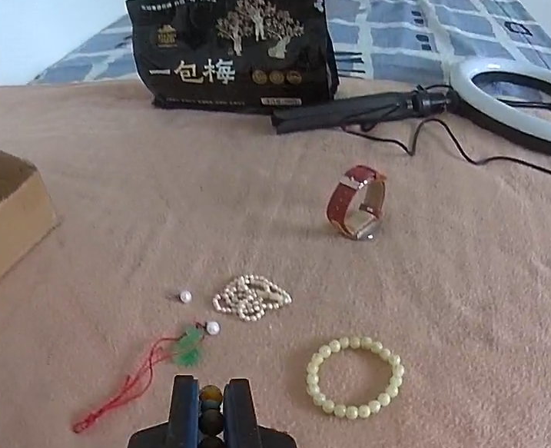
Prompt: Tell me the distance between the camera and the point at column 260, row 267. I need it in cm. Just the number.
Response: 36.3

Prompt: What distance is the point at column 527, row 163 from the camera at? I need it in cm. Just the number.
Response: 45.5

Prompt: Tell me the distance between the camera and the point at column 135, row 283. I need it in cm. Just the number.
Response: 35.5

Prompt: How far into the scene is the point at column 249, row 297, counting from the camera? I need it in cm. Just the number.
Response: 33.5

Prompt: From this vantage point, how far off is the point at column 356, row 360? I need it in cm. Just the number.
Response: 29.3

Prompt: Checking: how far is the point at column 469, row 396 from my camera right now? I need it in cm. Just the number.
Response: 26.7

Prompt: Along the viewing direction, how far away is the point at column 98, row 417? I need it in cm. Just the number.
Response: 26.7

